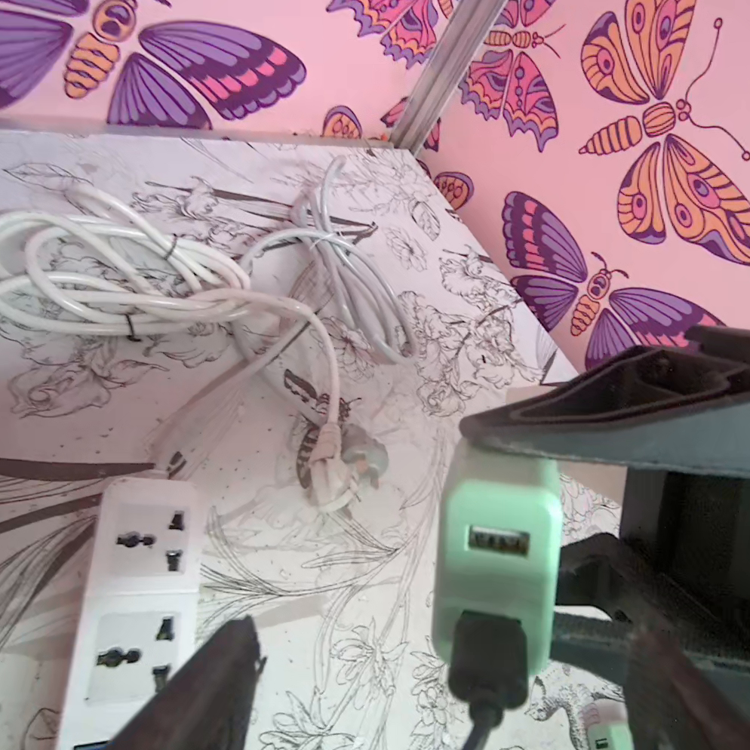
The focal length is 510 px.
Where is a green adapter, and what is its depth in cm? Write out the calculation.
Pixel: (496, 546)
Endpoints: (438, 552), (559, 565)
Size in pixels = sqrt((559 - 438)**2 + (565 - 552)**2) = 122 px
Physical size ~ 2.5 cm
Distance = focal length * physical size / size in pixels = 510 * 2.5 / 122 = 10.5 cm
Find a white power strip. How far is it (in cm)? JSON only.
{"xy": [136, 611], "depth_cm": 23.8}
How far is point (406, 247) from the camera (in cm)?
58.3
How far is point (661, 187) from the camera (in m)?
0.570
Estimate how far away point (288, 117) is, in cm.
58.8
